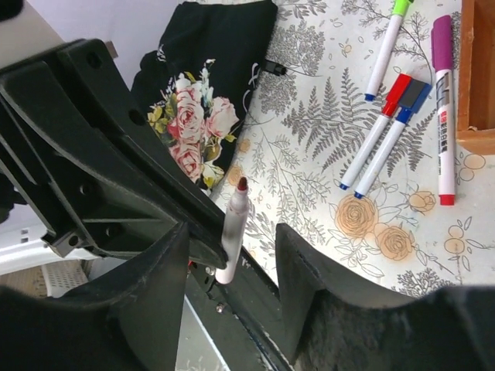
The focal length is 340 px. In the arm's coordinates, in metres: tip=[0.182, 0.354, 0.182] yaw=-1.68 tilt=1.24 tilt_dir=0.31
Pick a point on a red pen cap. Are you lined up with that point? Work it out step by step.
Red pen cap: at (401, 84)
Where the gripper would land if it went straight down: (232, 228)
Error right in the image ~ 0.010 m
Error up in the image ~ 0.120 m
Image right, in the arm's axes = (cos(yaw), sin(yaw)) = (cos(-1.68), sin(-1.68)) = (-0.109, -0.994)
Image up, in the arm's axes = (-sin(yaw), cos(yaw)) = (0.994, -0.109)
Move = error right * image right + error up * image up = 0.010 * (-0.109, -0.994) + 0.120 * (0.994, -0.109) = (0.118, -0.023) m
Goal = tip + move = (0.182, 0.354) + (0.118, -0.023) = (0.300, 0.331) m
Length of the move = sqrt(0.118**2 + (-0.023)**2) = 0.120 m
Lined up (within 0.02 m)? 0.120 >= 0.02, so no
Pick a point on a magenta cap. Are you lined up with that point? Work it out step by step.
Magenta cap: at (442, 30)
Where the gripper would land if it went straight down: (232, 228)
Error right in the image ~ 0.042 m
Error up in the image ~ 0.151 m
Image right, in the arm's axes = (cos(yaw), sin(yaw)) = (cos(-1.68), sin(-1.68)) = (-0.109, -0.994)
Image up, in the arm's axes = (-sin(yaw), cos(yaw)) = (0.994, -0.109)
Move = error right * image right + error up * image up = 0.042 * (-0.109, -0.994) + 0.151 * (0.994, -0.109) = (0.146, -0.058) m
Goal = tip + move = (0.182, 0.354) + (0.146, -0.058) = (0.328, 0.296) m
Length of the move = sqrt(0.146**2 + (-0.058)**2) = 0.157 m
Lined up (within 0.02 m)? 0.157 >= 0.02, so no
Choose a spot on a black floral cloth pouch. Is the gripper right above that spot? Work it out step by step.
Black floral cloth pouch: at (196, 77)
Where the gripper would land if it went straight down: (232, 228)
Error right in the image ~ -0.253 m
Error up in the image ~ 0.223 m
Image right, in the arm's axes = (cos(yaw), sin(yaw)) = (cos(-1.68), sin(-1.68)) = (-0.109, -0.994)
Image up, in the arm's axes = (-sin(yaw), cos(yaw)) = (0.994, -0.109)
Move = error right * image right + error up * image up = -0.253 * (-0.109, -0.994) + 0.223 * (0.994, -0.109) = (0.249, 0.227) m
Goal = tip + move = (0.182, 0.354) + (0.249, 0.227) = (0.431, 0.581) m
Length of the move = sqrt(0.249**2 + 0.227**2) = 0.337 m
Lined up (within 0.02 m)? 0.337 >= 0.02, so no
